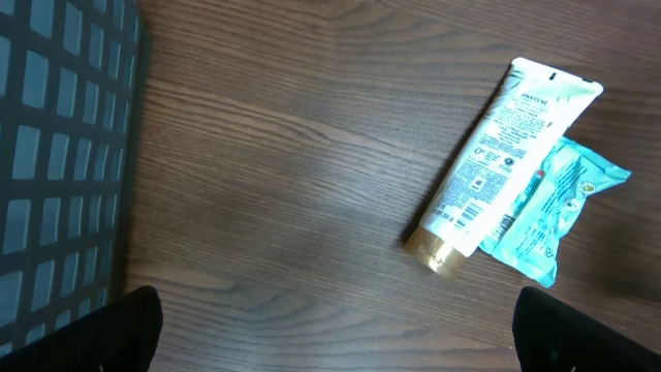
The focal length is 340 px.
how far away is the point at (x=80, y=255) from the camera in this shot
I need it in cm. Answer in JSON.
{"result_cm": 22.1}
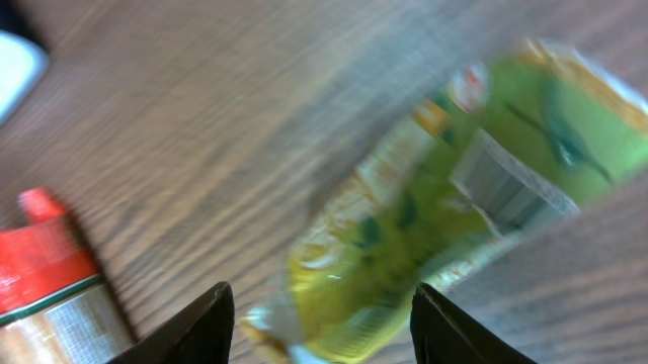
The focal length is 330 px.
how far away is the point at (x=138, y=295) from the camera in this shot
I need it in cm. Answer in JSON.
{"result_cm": 19.6}
